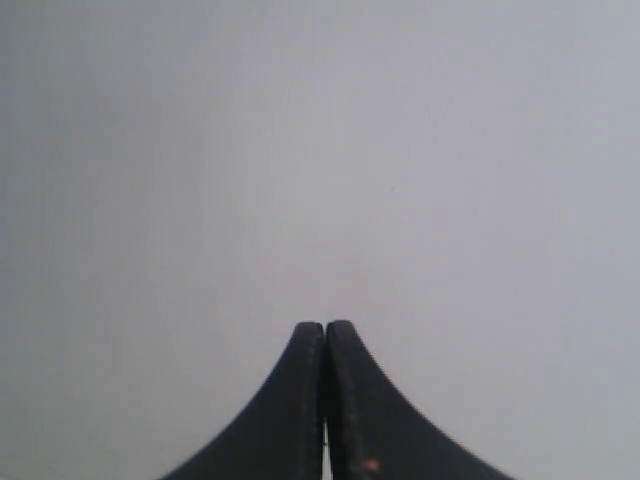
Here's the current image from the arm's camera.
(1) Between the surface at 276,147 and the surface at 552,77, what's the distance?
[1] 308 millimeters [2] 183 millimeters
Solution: 1
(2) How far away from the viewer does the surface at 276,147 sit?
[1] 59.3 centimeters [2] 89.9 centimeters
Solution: 1
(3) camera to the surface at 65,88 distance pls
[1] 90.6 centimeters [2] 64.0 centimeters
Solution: 2
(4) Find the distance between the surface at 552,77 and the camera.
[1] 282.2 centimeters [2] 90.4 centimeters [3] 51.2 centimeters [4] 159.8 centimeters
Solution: 3
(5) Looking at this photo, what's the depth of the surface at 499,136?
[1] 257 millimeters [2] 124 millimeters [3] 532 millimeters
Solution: 3
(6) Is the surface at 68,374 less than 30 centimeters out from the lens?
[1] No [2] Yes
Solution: 1
